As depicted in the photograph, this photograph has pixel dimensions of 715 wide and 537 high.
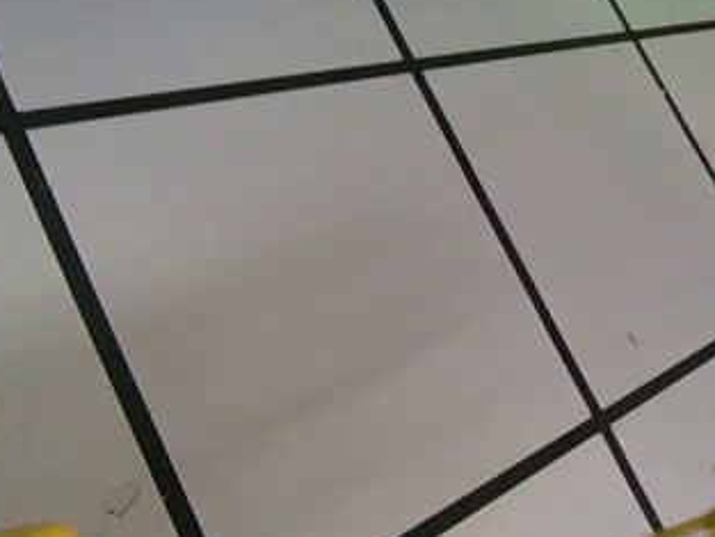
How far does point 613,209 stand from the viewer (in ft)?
0.81

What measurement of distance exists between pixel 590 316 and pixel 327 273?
0.07 meters

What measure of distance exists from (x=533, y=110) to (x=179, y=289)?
119 mm

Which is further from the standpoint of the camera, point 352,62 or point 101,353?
point 352,62

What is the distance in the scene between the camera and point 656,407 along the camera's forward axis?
222 millimetres

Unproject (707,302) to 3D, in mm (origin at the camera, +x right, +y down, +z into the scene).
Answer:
(100, 10, 250)

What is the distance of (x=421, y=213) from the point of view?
0.688ft

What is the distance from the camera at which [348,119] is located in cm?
21.1

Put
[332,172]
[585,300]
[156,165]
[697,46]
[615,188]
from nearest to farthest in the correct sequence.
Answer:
[156,165] < [332,172] < [585,300] < [615,188] < [697,46]

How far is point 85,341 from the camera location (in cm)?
16.1

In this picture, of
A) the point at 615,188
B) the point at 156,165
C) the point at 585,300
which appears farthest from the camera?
the point at 615,188

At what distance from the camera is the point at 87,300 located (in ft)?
0.54

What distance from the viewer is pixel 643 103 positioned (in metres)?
0.28

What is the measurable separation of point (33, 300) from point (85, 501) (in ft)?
0.11

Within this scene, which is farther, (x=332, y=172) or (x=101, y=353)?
(x=332, y=172)

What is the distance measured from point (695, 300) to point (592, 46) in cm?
8.6

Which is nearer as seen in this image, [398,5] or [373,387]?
[373,387]

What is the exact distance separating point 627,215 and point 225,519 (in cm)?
14.4

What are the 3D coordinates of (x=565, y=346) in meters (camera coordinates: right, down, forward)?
(0.050, 0.019, 0.215)

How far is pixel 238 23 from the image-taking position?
0.21m

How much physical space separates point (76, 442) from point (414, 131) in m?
0.11

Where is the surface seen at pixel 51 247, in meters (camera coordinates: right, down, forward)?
(-0.053, -0.004, 0.164)

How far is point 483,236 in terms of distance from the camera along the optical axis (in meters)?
0.22
